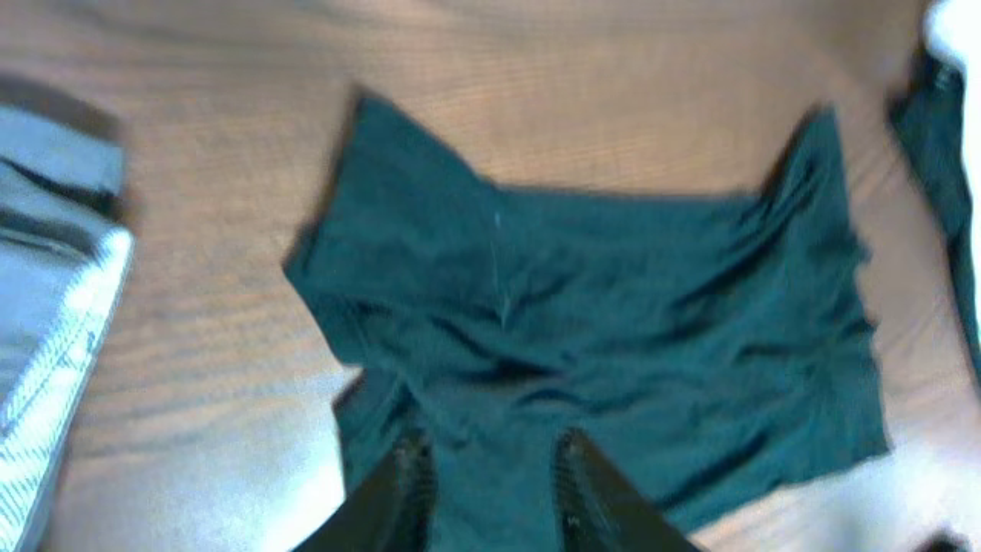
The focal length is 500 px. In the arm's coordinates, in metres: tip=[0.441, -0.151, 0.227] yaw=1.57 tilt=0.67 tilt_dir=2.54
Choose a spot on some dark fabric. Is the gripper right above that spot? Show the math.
Dark fabric: pixel (646, 321)
Where the gripper would land: (339, 357)
Gap right in the image ≈ 0.235 m
Gap up in the image ≈ 0.025 m
Image right, in the arm's axes = (cos(yaw), sin(yaw)) = (cos(1.57), sin(1.57)) = (0.001, 1.000)
Image up, in the arm's axes = (-sin(yaw), cos(yaw)) = (-1.000, 0.001)
Move = gap right × image right + gap up × image up = 0.235 × (0.001, 1.000) + 0.025 × (-1.000, 0.001) = (-0.025, 0.235) m
Goal = tip + move = (0.441, -0.151) + (-0.025, 0.235) = (0.416, 0.084) m
Length of the move = √((-0.025)² + 0.235²) = 0.236 m
Lined up (within 0.02 m)? 0.236 ≥ 0.02, so no
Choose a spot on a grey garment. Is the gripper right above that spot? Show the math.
Grey garment: pixel (66, 247)
Where the gripper would land: (339, 357)
Gap right in the image ≈ -0.120 m
Gap up in the image ≈ 0.053 m
Image right, in the arm's axes = (cos(yaw), sin(yaw)) = (cos(1.57), sin(1.57)) = (0.001, 1.000)
Image up, in the arm's axes = (-sin(yaw), cos(yaw)) = (-1.000, 0.001)
Move = gap right × image right + gap up × image up = -0.120 × (0.001, 1.000) + 0.053 × (-1.000, 0.001) = (-0.053, -0.120) m
Goal = tip + move = (0.441, -0.151) + (-0.053, -0.120) = (0.388, -0.271) m
Length of the move = √((-0.053)² + (-0.120)²) = 0.131 m
Lined up (within 0.02 m)? 0.131 ≥ 0.02, so no
